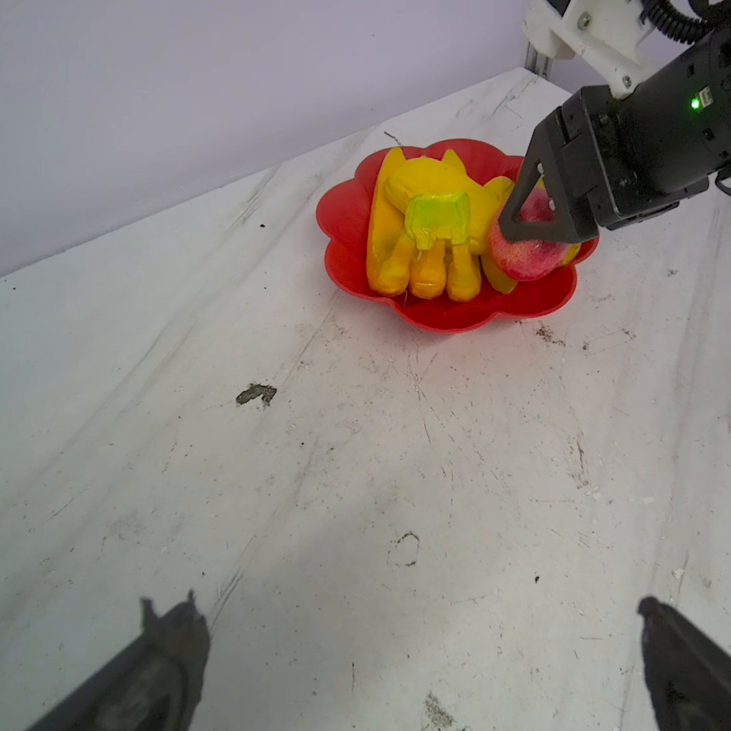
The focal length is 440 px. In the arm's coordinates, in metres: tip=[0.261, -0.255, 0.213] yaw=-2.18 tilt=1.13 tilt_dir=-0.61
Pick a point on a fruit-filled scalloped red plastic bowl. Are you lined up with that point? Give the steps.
Fruit-filled scalloped red plastic bowl: at (444, 316)
Where the gripper would land if it went straight down: (422, 703)
Gap right in the picture ≈ 0.019 m
Gap up in the picture ≈ 0.239 m
Picture right, in the arm's axes = (cos(yaw), sin(yaw)) = (cos(-2.18), sin(-2.18)) = (-0.572, -0.820)
Picture up, in the arm's axes = (-sin(yaw), cos(yaw)) = (0.820, -0.572)
Move = gap right × picture right + gap up × picture up = 0.019 × (-0.572, -0.820) + 0.239 × (0.820, -0.572) = (0.185, -0.152) m
Goal = tip + move = (0.261, -0.255) + (0.185, -0.152) = (0.446, -0.407) m
Length of the move = √(0.185² + (-0.152)²) = 0.239 m
Lined up (within 0.02 m)? 0.239 ≥ 0.02, so no
